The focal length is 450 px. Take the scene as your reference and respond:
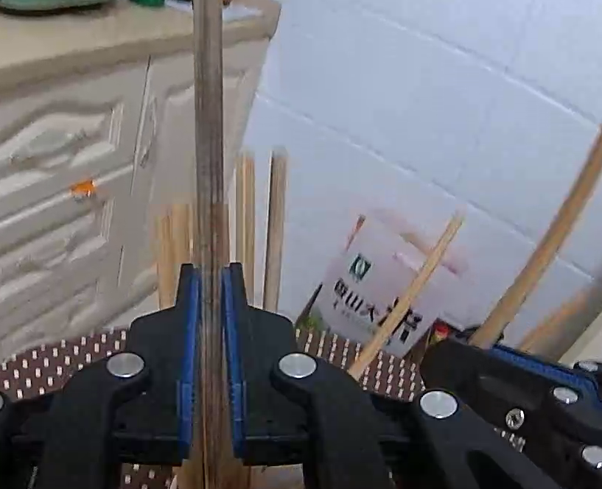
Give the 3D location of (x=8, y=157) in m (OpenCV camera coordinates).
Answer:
(-0.396, -0.109, 0.524)

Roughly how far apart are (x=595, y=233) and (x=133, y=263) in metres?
1.031

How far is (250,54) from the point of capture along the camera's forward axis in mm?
943

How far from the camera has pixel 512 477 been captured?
0.060m

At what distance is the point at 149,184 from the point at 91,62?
1.149ft

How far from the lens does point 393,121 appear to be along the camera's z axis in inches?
37.29

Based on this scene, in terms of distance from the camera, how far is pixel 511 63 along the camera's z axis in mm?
785

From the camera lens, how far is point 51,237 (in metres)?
0.696

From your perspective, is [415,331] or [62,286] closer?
[62,286]

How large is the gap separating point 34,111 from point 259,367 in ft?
1.933

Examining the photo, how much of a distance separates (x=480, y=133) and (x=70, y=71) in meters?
0.770

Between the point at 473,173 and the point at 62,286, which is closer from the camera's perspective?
the point at 62,286

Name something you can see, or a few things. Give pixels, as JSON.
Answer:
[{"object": "chopstick", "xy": [208, 122]}]

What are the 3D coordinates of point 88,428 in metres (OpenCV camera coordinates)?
(-0.032, 0.031, 0.063)

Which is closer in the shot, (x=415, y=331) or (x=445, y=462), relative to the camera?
(x=445, y=462)

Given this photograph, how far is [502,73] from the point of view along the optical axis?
2.634ft

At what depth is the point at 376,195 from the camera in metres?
1.041

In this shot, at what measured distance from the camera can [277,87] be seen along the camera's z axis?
1030mm
